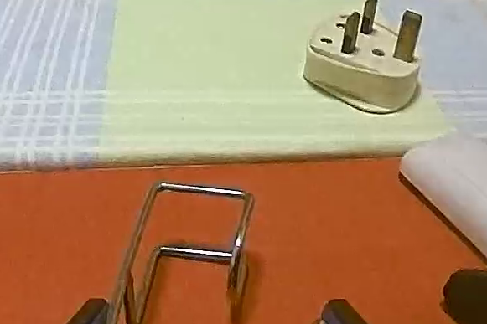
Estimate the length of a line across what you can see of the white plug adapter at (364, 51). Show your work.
Real size ~ 5.0 cm
Edge pixels: (314, 30), (417, 73)
Size in pixels = sqrt((417 - 314)**2 + (73 - 30)**2) = 112 px
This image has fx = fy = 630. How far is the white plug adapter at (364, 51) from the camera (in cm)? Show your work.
Distance from the camera = focal length * real size / size in pixels = 630 * 5.0 / 112 = 28.1 cm
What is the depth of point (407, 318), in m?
0.182
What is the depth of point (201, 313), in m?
0.180
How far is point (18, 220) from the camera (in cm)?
20.5
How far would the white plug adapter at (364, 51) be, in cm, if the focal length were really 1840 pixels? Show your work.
Distance from the camera = focal length * real size / size in pixels = 1840 * 5.0 / 112 = 82.1 cm
